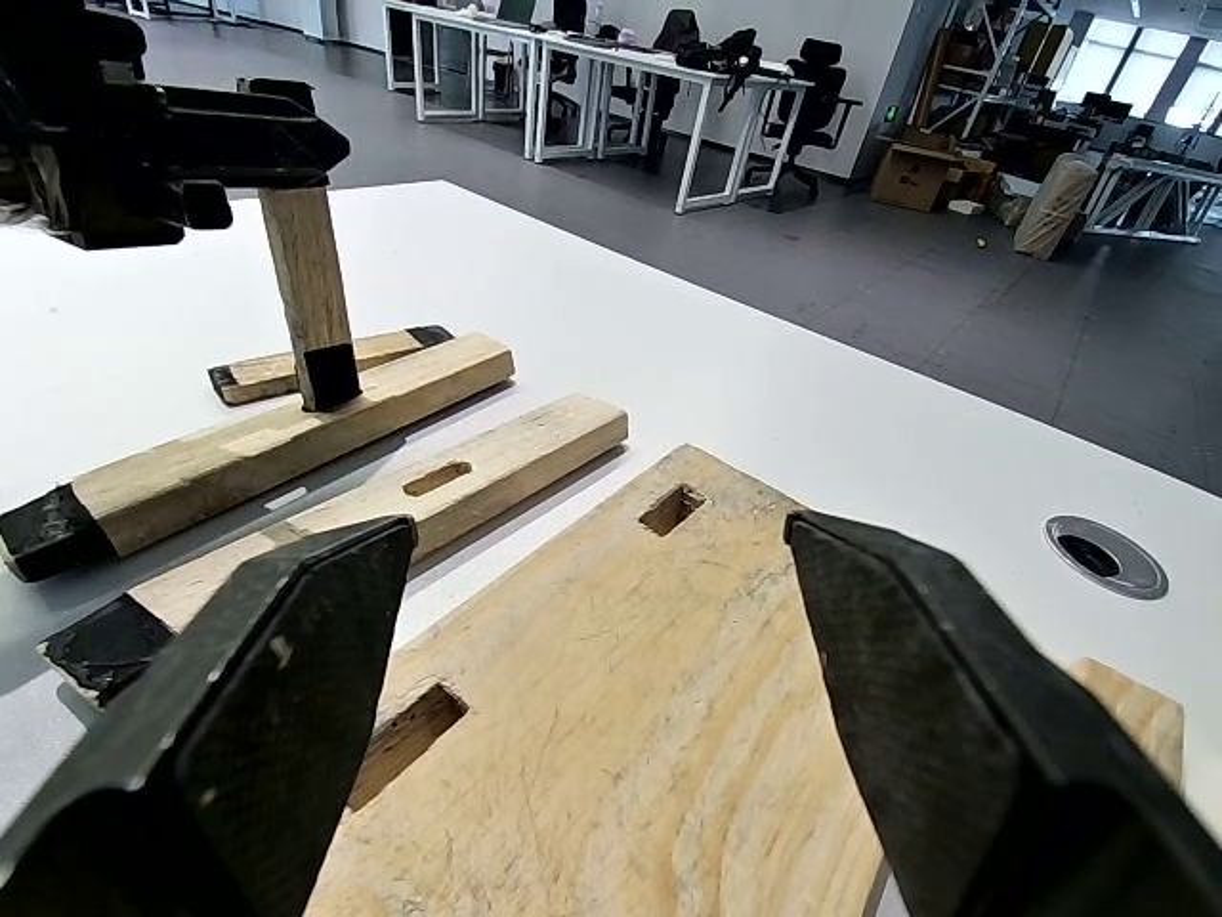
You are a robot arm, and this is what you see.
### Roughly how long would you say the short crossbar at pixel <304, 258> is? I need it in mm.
about 91 millimetres

